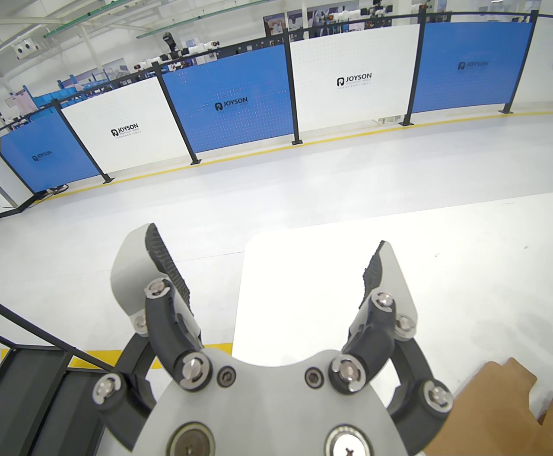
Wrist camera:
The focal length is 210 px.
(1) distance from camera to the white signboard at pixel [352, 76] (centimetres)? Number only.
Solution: 217
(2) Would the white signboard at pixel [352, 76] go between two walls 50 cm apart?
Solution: No.
